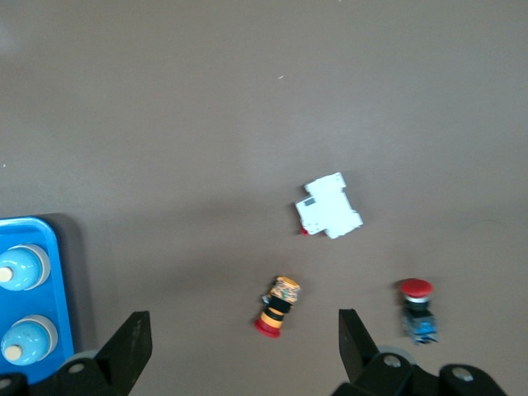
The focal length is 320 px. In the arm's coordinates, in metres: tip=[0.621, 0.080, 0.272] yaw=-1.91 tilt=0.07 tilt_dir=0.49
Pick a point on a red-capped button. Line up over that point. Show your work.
Red-capped button: at (417, 310)
Where the gripper would land: (267, 229)
Offset right in the image ~ 0.195 m
Offset up in the image ~ -0.104 m
Image right, in the arm's axes = (cos(yaw), sin(yaw)) = (cos(-1.91), sin(-1.91)) = (-0.333, -0.943)
Image up, in the arm's axes = (-sin(yaw), cos(yaw)) = (0.943, -0.333)
Move = offset right * image right + offset up * image up = 0.195 * (-0.333, -0.943) + (-0.104) * (0.943, -0.333) = (-0.163, -0.149) m
Goal = tip + move = (0.621, 0.080) + (-0.163, -0.149) = (0.458, -0.069) m
Length of the move = sqrt((-0.163)**2 + (-0.149)**2) = 0.221 m
Lined up already (within 0.02 m)? 0.221 >= 0.02, so no
